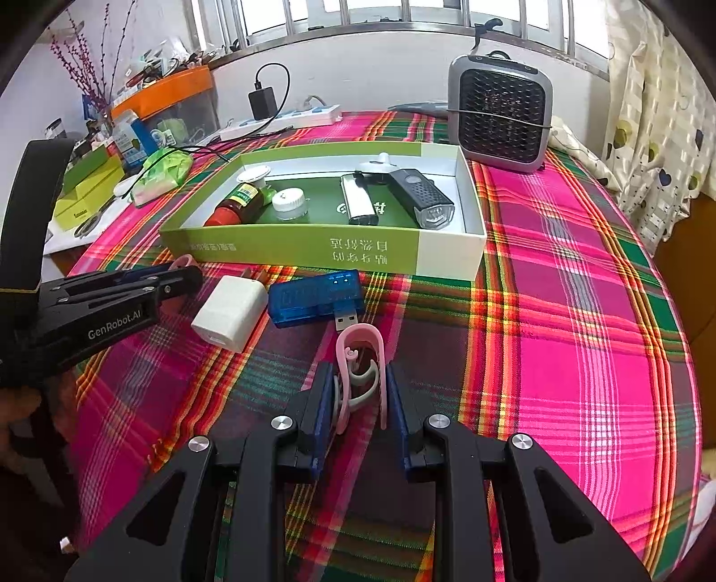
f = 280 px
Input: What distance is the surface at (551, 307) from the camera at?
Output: 13.8 cm.
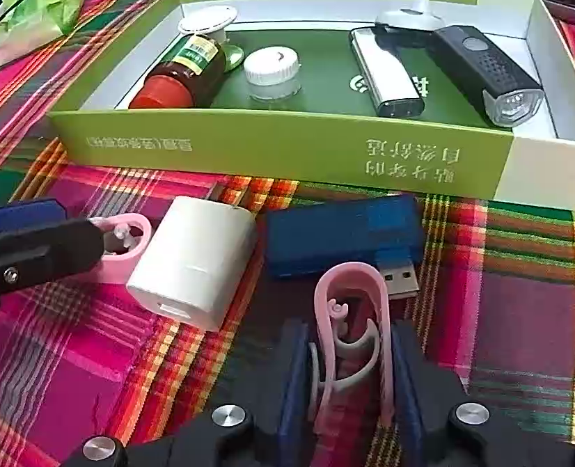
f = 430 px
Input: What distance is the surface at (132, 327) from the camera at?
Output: 14.4 cm.
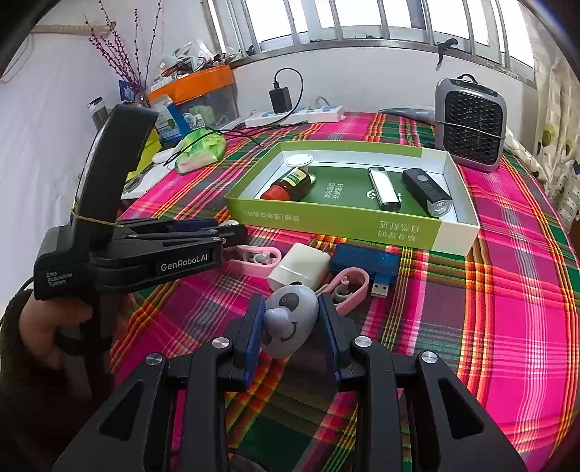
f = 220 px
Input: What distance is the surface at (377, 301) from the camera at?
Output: 14.7 cm.
